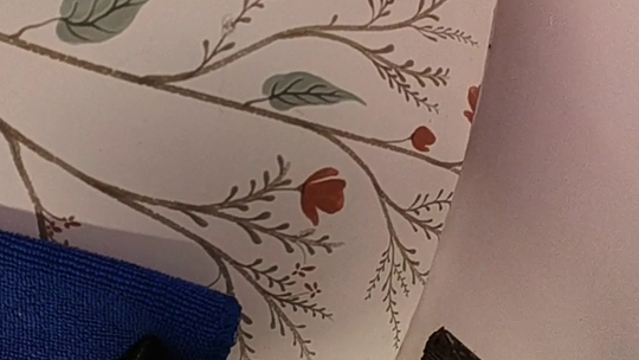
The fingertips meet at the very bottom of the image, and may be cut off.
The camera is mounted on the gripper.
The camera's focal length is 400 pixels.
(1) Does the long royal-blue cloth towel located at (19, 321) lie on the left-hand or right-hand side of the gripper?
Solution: Pretty sure it's left.
